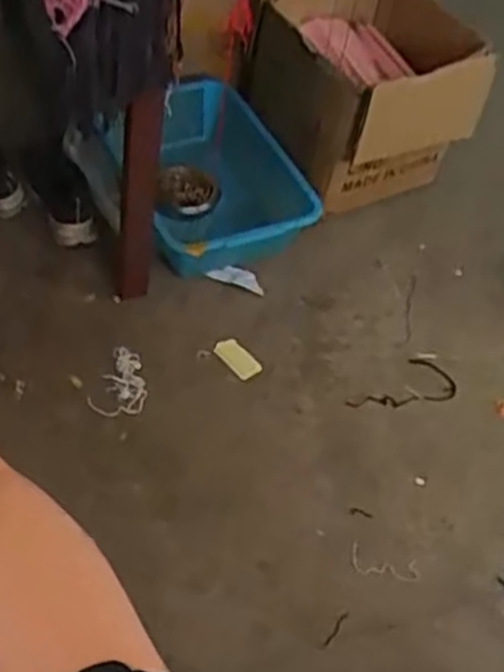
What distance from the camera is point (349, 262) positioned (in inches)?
62.75

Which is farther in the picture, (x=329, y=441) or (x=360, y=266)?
(x=360, y=266)

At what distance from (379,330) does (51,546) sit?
1.204 metres

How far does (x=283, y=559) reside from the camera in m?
1.161

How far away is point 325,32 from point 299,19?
56mm

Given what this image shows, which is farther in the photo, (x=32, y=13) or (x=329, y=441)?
(x=32, y=13)

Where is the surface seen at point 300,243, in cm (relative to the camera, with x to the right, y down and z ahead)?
(8.8, -17.1, 162.2)

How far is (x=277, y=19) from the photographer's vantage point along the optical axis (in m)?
1.613

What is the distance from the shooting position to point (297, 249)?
5.243 feet

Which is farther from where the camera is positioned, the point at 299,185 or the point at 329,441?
the point at 299,185

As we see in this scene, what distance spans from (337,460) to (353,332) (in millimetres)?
260

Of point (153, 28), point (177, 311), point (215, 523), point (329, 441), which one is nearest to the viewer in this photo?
point (153, 28)

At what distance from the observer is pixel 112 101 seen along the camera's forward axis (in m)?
1.131

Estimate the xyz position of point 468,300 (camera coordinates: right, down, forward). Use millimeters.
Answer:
(386, -55, 1550)

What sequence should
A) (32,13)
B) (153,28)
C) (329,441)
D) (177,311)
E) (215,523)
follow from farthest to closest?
(32,13), (177,311), (329,441), (215,523), (153,28)

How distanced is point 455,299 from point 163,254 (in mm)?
544

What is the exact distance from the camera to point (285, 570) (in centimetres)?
114.9

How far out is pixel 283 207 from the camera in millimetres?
1585

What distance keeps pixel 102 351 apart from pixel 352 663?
2.150ft

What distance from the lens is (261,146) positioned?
1.615m

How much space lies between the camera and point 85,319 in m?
1.425

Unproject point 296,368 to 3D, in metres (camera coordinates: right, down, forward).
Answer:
(0.073, 0.060, 1.407)

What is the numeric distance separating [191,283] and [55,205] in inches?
11.97
